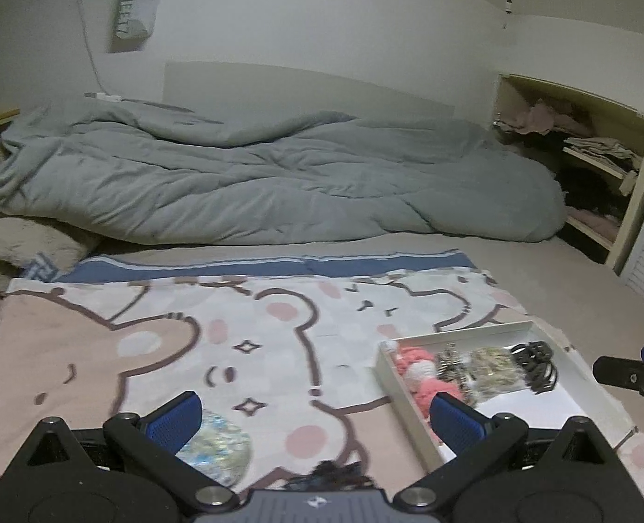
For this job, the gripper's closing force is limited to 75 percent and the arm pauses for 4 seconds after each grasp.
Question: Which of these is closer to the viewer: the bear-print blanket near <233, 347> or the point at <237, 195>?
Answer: the bear-print blanket near <233, 347>

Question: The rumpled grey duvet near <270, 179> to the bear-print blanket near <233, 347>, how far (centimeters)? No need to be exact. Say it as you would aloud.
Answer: fifty centimetres

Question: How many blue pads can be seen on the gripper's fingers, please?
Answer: Two blue pads

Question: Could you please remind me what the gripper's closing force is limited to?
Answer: The gripper's closing force is limited to 75 percent.

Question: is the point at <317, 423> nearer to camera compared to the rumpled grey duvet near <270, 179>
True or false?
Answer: true

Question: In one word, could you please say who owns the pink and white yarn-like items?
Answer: Unknown

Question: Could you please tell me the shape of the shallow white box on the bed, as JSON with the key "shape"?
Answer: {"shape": "rectangular"}

